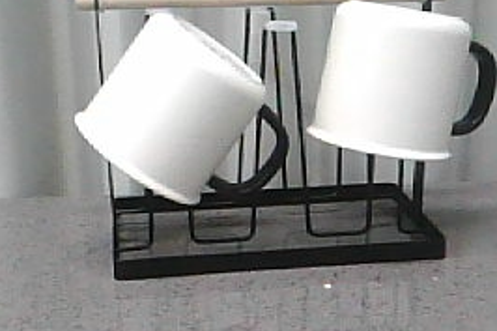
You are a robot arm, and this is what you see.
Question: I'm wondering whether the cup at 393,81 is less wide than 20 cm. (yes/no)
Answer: yes

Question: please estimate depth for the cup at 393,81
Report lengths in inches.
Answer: In camera coordinates, the cup at 393,81 has a depth of 21.8 in.

